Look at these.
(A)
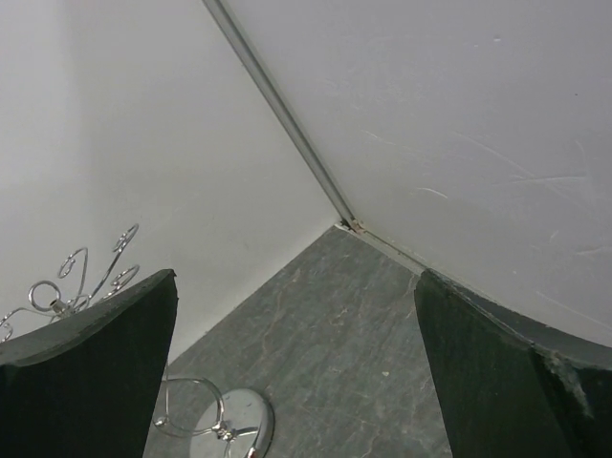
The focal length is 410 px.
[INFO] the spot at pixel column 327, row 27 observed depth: 47.6 centimeters
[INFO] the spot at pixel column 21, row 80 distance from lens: 62.6 centimeters
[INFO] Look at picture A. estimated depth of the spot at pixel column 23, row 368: 6.5 centimeters
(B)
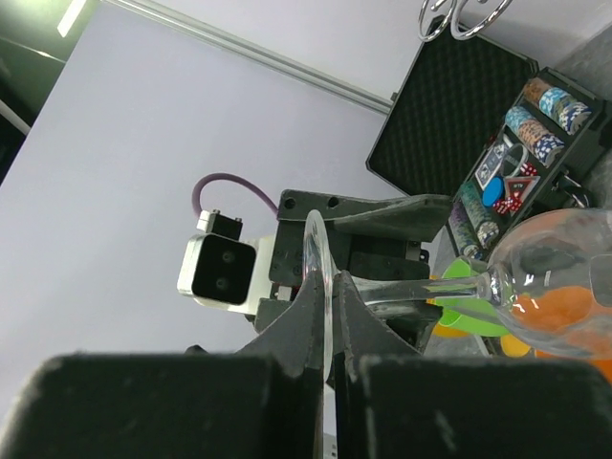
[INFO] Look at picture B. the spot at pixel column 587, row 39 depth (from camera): 66.1 centimeters
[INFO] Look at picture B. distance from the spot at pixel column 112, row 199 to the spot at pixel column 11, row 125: 215.7 centimeters
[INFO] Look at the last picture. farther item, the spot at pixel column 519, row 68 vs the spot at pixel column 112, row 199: the spot at pixel column 112, row 199
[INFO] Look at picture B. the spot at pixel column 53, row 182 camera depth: 90.2 centimeters
